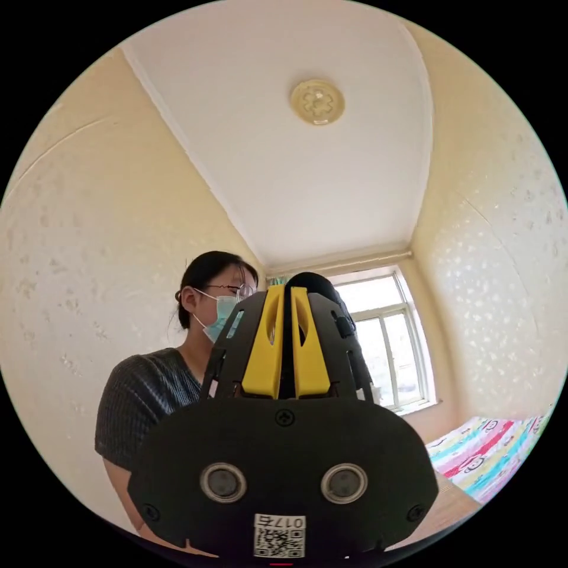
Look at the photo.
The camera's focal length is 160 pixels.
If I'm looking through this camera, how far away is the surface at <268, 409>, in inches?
roughly 1.9 in
